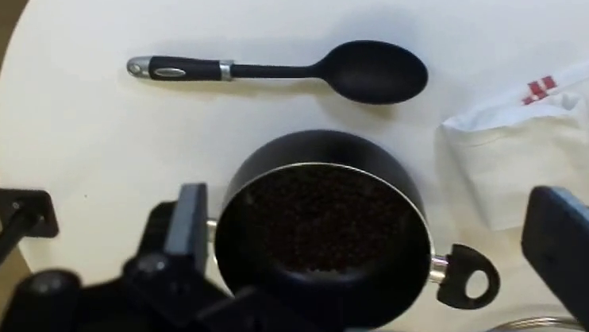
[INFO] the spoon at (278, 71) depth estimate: 64 cm
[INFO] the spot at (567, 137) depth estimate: 63 cm
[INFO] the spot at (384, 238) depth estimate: 75 cm
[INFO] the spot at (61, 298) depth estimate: 10 cm
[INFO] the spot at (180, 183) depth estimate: 77 cm
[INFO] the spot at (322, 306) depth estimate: 76 cm
